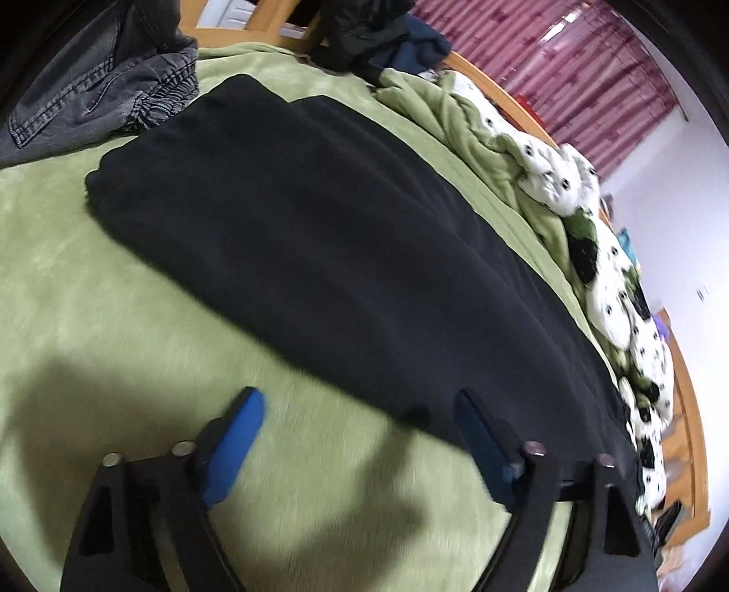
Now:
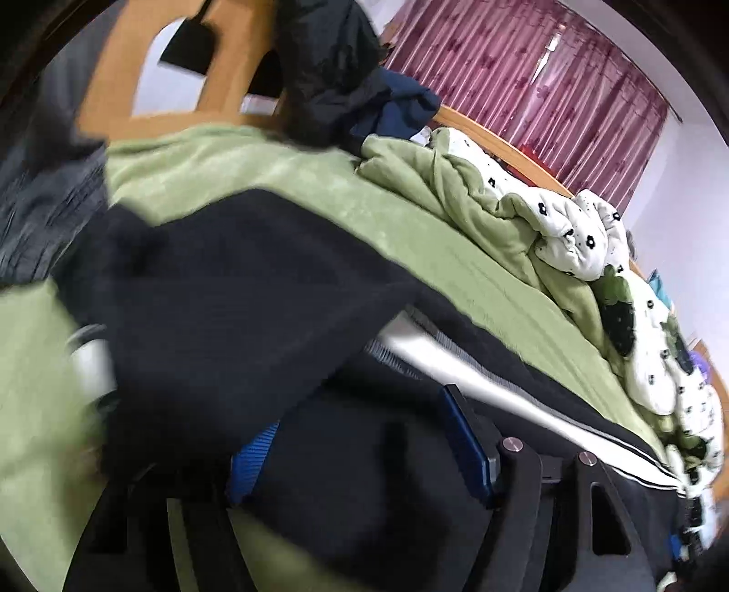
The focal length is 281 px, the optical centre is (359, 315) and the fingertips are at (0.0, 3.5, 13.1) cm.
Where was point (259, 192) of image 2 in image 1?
[327, 98]
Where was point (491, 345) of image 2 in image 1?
[484, 230]
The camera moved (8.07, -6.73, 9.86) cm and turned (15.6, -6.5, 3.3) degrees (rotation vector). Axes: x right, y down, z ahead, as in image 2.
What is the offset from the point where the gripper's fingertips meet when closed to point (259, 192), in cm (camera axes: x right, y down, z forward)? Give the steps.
Match in image 1: (327, 98)
Lens distortion: large, but it has little effect on this depth
Corrected for the turn = (327, 98) rotated by (-15.6, 6.5, -3.3) degrees = (353, 203)
Shift in x = 353 − 259 = 94 px
Pixels from centre = 353 − 359 = -6 px
Depth = (focal length × move right − pixels from centre × move ahead) / shift = (281 × 8.07 − (-6) × 9.86) / 94 = (2267.67 − (-59.16)) / 94 = 2326.83 / 94 = 24.8 cm
Right of the camera ≈ -10.0 cm
Down from the camera ≈ -12.3 cm
From the fingertips = (right, down, depth) − fingertips = (-10.0, -12.3, 24.8) − (0.0, 3.5, 13.1) = (-10.0, -15.8, 11.7) cm
Between the fingers? no
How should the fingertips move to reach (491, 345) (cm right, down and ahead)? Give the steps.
Match in image 1: (484, 230)
Lens distortion: too large to triangulate
Depth by eye ≈ 23.1 cm
Right of the camera ≈ 11.8 cm
Down from the camera ≈ 2.7 cm
From the fingertips = (right, down, depth) − fingertips = (11.8, 2.7, 23.1) − (0.0, 3.5, 13.1) = (11.8, -0.8, 10.0) cm
Between the fingers? no
